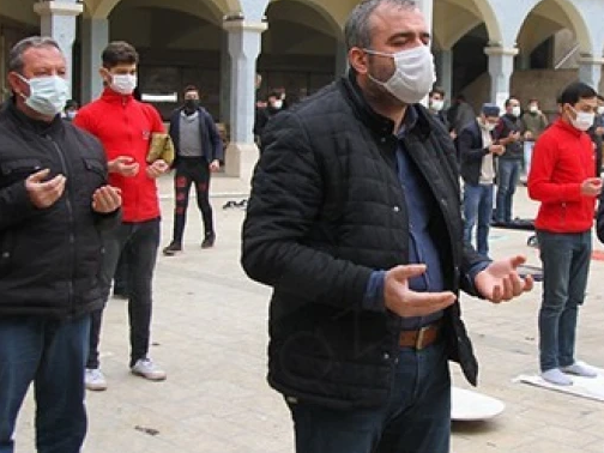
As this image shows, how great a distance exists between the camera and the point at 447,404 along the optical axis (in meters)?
2.69

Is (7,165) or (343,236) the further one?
(7,165)

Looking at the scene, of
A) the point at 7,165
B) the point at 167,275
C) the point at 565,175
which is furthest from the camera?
the point at 167,275

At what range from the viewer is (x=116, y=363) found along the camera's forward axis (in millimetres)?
6438

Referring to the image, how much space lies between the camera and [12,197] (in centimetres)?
342

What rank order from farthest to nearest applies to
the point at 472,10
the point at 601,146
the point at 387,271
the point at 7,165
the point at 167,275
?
1. the point at 472,10
2. the point at 601,146
3. the point at 167,275
4. the point at 7,165
5. the point at 387,271

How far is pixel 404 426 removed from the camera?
263 centimetres

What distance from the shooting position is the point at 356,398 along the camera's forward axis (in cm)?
242

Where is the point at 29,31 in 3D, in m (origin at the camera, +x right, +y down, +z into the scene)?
(-5.76, -4.14, 22.62)

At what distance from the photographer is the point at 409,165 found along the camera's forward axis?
8.52 ft

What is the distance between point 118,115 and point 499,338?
314cm

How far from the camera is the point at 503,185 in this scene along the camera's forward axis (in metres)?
14.1

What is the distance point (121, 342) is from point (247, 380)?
1.29 m

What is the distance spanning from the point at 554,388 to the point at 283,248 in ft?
12.8

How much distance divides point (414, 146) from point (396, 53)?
25 cm

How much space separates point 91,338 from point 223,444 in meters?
1.33

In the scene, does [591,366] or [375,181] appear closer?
[375,181]

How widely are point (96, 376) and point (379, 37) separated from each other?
3.86 metres

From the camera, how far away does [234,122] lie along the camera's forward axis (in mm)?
18876

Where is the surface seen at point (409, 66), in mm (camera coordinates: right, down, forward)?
(256, -382, 2462)

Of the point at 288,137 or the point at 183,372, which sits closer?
the point at 288,137

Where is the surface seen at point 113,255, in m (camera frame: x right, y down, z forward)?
(-0.99, 0.15, 5.59)

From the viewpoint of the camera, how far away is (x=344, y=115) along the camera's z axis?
2489mm
